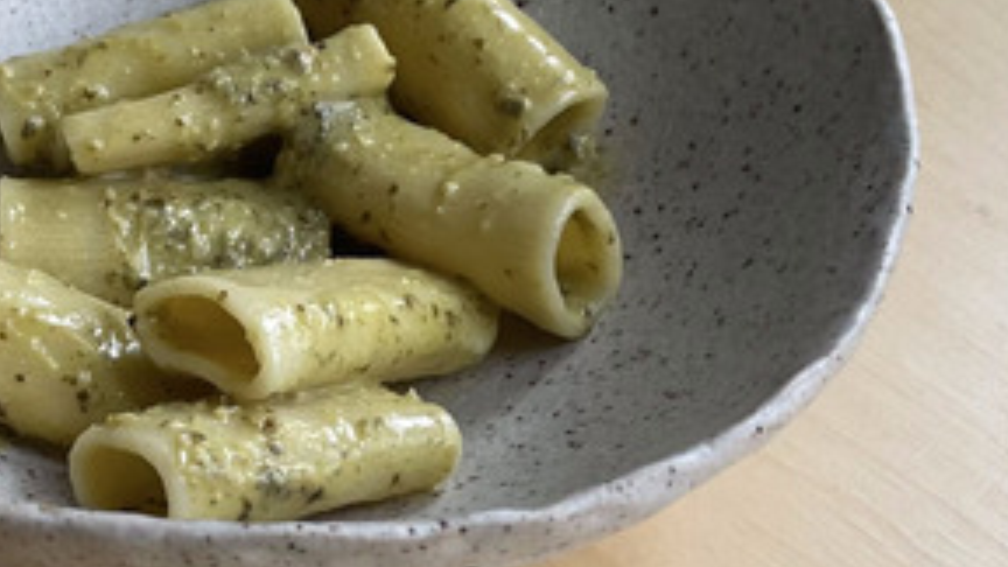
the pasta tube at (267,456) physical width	15mm
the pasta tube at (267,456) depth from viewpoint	455mm
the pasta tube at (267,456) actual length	49mm
